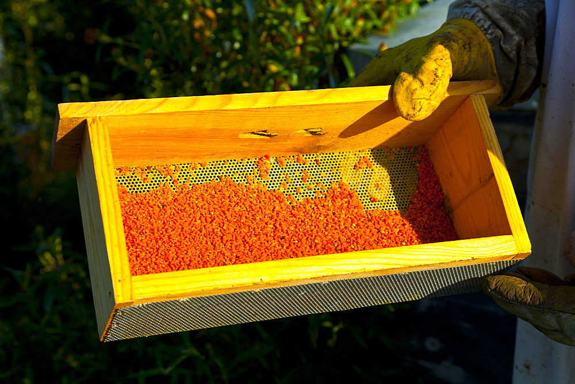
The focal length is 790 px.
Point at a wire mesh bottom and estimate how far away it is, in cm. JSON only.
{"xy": [295, 300], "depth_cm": 62.1}
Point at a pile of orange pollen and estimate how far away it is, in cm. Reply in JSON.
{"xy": [268, 219], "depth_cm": 68.8}
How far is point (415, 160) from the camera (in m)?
0.752
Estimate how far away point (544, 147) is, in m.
0.713
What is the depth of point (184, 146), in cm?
67.0
